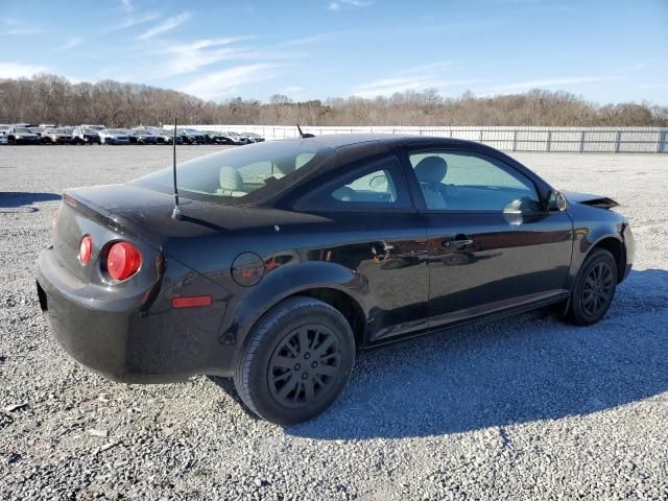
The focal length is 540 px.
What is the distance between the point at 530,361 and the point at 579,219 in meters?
1.24

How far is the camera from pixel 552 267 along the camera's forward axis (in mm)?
4059

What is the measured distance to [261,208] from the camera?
2.88 metres

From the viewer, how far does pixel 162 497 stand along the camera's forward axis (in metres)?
2.35

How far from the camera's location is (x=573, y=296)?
4336 mm

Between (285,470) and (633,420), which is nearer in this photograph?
(285,470)

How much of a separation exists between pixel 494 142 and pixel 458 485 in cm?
4010

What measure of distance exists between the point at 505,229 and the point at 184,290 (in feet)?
7.34

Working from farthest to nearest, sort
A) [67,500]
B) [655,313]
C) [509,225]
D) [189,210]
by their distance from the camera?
[655,313], [509,225], [189,210], [67,500]

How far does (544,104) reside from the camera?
7075 centimetres

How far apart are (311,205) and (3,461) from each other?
1.94m

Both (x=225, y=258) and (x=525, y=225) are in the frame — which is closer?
(x=225, y=258)

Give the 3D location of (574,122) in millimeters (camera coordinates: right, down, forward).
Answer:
(25618, -13615, 57719)

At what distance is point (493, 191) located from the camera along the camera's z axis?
3947 mm

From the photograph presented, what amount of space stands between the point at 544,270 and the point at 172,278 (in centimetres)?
275

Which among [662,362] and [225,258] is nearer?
[225,258]

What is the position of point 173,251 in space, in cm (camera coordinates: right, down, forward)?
(-74, 0, 250)

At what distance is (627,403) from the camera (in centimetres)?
327

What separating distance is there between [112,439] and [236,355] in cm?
77

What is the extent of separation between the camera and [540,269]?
3979 mm

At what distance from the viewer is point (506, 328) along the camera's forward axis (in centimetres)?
445

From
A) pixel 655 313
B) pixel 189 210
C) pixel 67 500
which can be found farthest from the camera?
pixel 655 313

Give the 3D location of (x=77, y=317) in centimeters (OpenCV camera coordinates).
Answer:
(-124, 33, 262)
